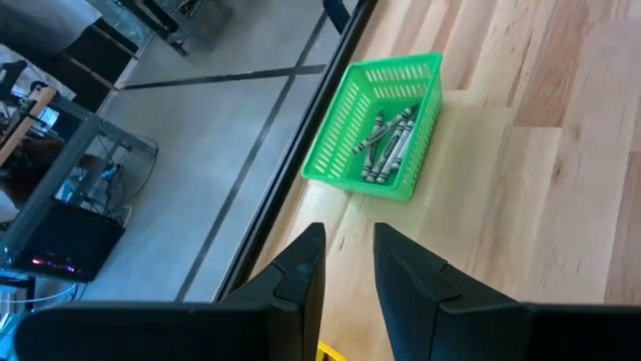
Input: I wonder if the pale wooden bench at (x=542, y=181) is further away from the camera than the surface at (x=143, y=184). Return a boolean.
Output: False
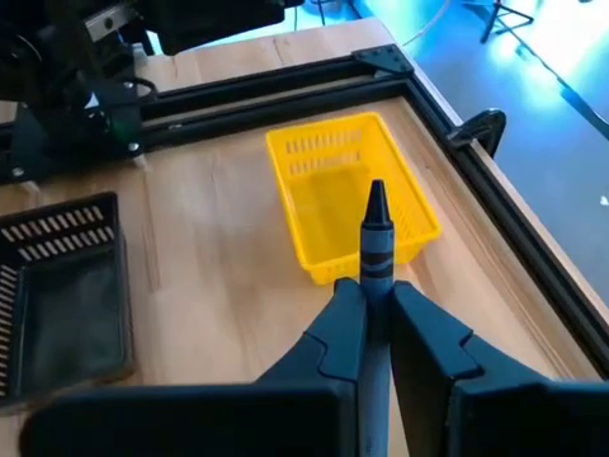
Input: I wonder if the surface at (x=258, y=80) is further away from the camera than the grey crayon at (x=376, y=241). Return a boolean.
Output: True
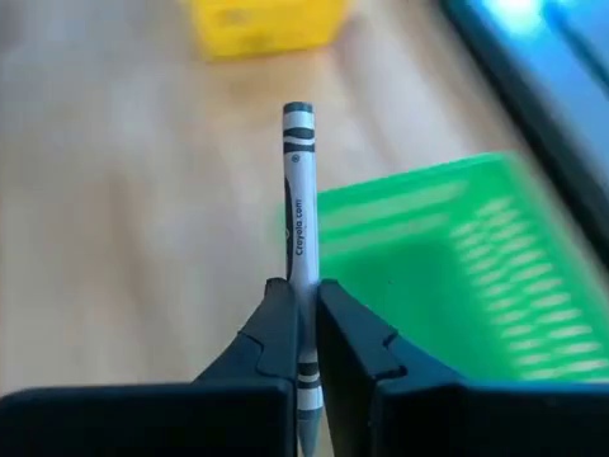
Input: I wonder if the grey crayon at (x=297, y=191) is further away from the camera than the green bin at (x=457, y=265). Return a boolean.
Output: False
